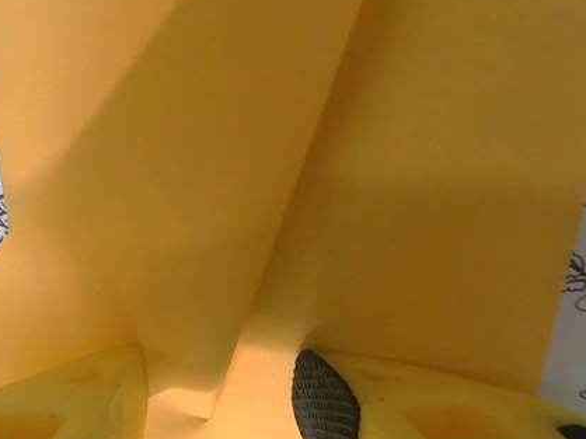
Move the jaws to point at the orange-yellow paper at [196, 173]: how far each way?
0.6 cm left, 3.5 cm up.
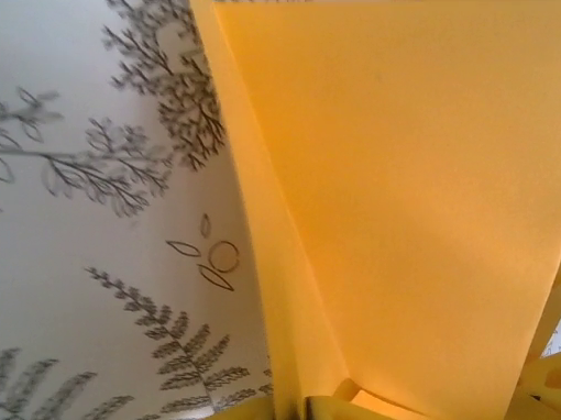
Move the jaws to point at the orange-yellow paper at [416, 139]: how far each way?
2.5 cm right, 5.5 cm up.
